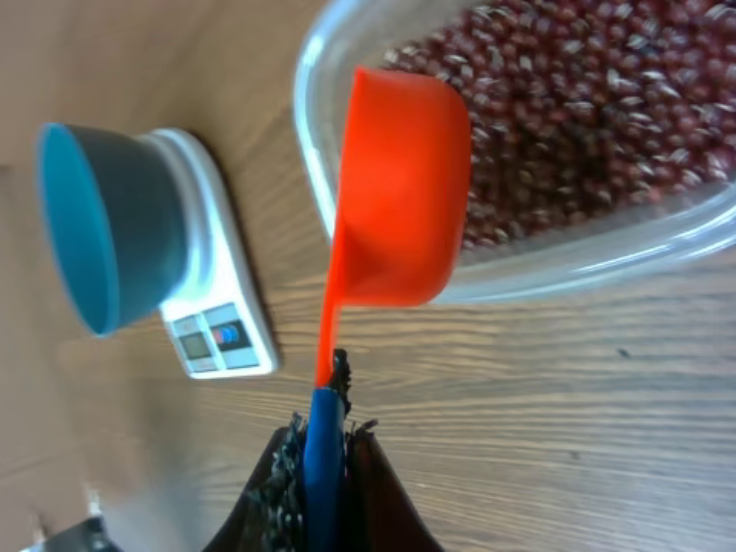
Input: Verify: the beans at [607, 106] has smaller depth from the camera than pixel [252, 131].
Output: Yes
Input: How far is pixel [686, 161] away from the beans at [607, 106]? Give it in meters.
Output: 0.030
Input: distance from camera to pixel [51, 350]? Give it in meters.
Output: 1.015
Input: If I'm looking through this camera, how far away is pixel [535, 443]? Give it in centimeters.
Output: 24.7
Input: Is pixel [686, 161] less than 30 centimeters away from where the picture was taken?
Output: Yes
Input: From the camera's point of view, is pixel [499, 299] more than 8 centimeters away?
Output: Yes
